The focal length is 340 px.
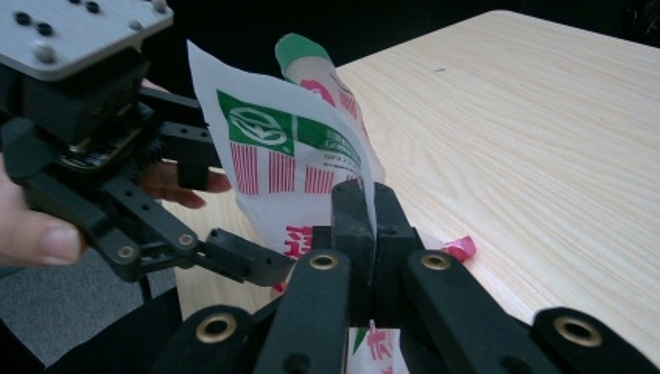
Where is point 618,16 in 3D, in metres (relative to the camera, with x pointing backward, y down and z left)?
(-1.222, -0.617, -1.050)

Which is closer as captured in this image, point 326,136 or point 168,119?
point 326,136

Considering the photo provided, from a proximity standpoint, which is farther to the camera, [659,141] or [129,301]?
[129,301]

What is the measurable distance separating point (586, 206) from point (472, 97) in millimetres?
181

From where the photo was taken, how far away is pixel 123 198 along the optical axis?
142 mm

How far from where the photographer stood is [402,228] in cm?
8.3

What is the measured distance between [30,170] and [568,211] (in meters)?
0.333

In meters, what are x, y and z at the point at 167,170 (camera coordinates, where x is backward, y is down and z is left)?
(-0.202, -0.010, 0.097)

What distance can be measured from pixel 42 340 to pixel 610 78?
1388mm

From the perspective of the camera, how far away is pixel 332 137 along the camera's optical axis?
96mm

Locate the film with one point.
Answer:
(372,226)

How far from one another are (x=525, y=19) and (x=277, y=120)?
596 millimetres

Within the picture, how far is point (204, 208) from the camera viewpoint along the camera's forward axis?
327 mm

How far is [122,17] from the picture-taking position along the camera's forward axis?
0.126m

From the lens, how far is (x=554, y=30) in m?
0.489

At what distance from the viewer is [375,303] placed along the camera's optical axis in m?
0.081

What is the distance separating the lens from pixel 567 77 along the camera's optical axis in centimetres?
39.7
